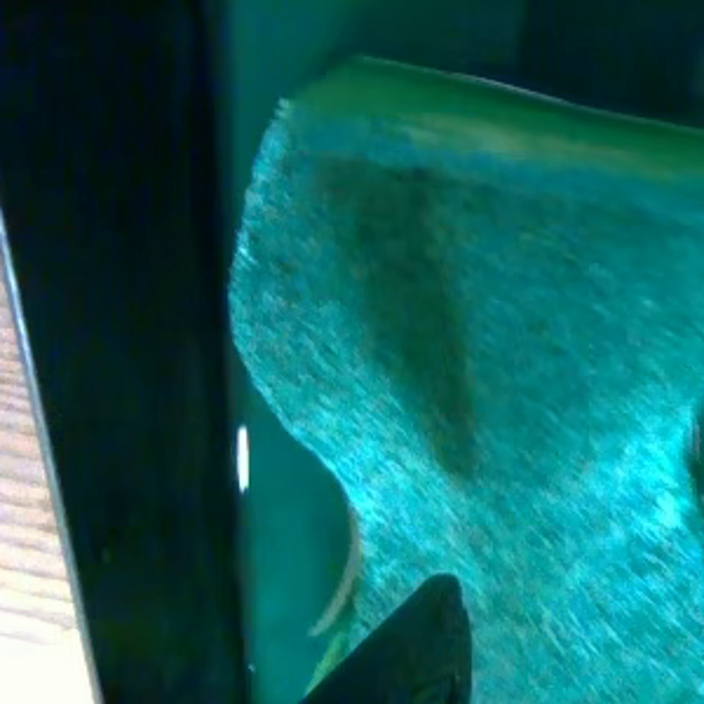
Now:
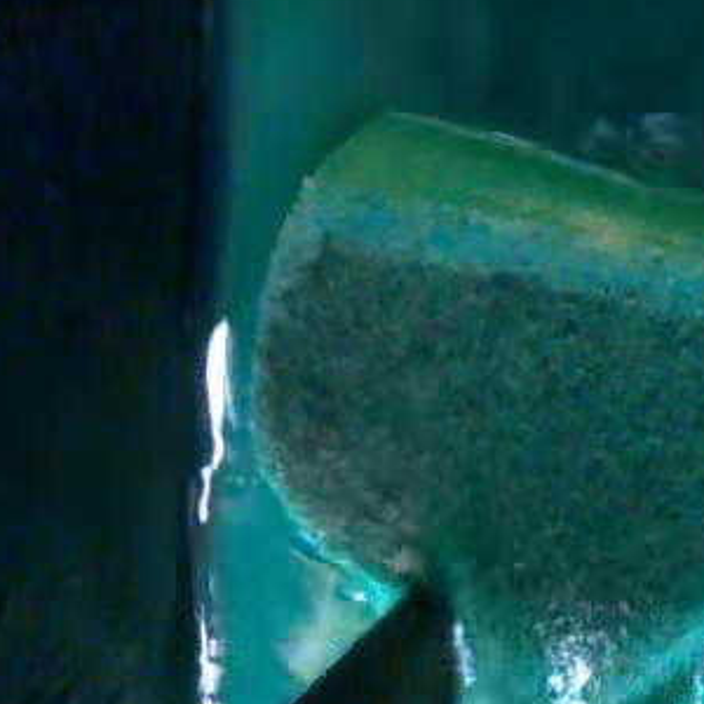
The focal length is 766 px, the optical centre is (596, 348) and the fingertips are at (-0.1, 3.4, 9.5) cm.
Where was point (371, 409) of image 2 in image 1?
[326, 284]
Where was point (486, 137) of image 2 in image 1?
[430, 72]
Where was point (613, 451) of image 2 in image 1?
[511, 302]
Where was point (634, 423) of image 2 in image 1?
[523, 279]
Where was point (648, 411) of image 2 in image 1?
[532, 269]
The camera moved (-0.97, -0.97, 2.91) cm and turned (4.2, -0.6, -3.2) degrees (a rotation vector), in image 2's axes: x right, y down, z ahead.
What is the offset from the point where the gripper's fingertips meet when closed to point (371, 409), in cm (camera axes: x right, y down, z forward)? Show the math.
Match in image 1: (326, 284)
Lens distortion: small
Corrected for the turn = (326, 284) rotated by (-4.2, 0.6, 3.2) degrees = (338, 326)
Disparity in y = 326 - 409 = -83 px
Pixels from centre = 326 - 348 = -22 px
Depth = (focal length * move down - pixels from centre * move ahead) / disparity = (766 * (-0.97) - (-22) * 2.91) / (-83) = (-743.02 - (-64.02)) / (-83) = -679 / (-83) = 8.2 cm
Right of the camera = (x - centre x) * depth / focal length = (371 - 596) * 8.2 / 766 = -2.4 cm
Down from the camera = (y - centre y) * depth / focal length = (409 - 348) * 8.2 / 766 = 0.7 cm
From the fingertips = (right, down, depth) - fingertips = (-2.4, 0.7, 8.2) - (-0.1, 3.4, 9.5) = (-2.3, -2.7, -1.3) cm
Would closing now pinch that exact spot? no
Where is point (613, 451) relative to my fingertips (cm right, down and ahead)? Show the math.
Match in image 1: (511, 302)
Lens distortion: small
Corrected for the turn = (511, 302) rotated by (-4.2, 0.6, 3.2) degrees = (520, 354)
Disparity in y = 354 - 451 = -97 px
Pixels from centre = 354 - 348 = 6 px
Depth = (focal length * move down - pixels from centre * move ahead) / disparity = (766 * (-0.97) - 6 * 2.91) / (-97) = (-743.02 - 17.46) / (-97) = -760.48 / (-97) = 7.8 cm
Right of the camera = (x - centre x) * depth / focal length = (613 - 596) * 7.8 / 766 = 0.2 cm
Down from the camera = (y - centre y) * depth / focal length = (451 - 348) * 7.8 / 766 = 1.0 cm
From the fingertips = (right, down, depth) - fingertips = (0.2, 1.0, 7.8) - (-0.1, 3.4, 9.5) = (0.3, -2.4, -1.7) cm
Would closing now pinch that exact spot? no
